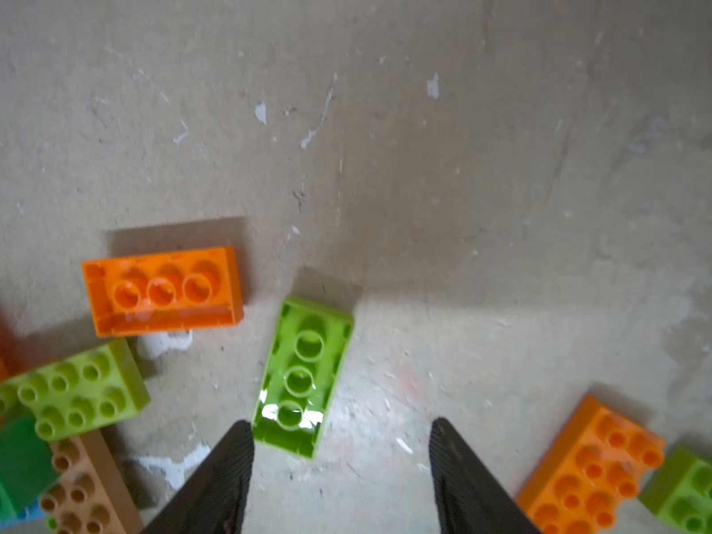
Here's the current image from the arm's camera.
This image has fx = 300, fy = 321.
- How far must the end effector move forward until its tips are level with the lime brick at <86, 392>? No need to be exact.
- Still 3 centimeters.
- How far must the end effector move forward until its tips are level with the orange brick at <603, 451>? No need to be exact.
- Still 2 centimeters.
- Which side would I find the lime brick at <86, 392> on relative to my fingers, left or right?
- left
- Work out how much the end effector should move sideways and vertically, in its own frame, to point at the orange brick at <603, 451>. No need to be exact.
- It's 11 centimeters right and 4 centimeters down.
